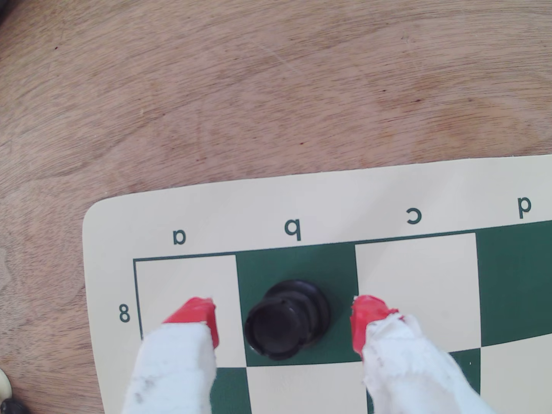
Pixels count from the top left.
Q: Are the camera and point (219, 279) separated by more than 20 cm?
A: No
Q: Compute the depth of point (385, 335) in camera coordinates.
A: Around 9.6 cm
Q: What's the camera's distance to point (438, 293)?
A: Around 13.6 cm
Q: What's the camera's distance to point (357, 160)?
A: Around 14.5 cm
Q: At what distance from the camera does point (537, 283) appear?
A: Around 12.9 cm
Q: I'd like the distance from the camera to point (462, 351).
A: Around 13.2 cm
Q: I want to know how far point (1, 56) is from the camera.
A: Around 18.4 cm
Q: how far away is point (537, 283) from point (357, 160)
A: Around 7.1 cm
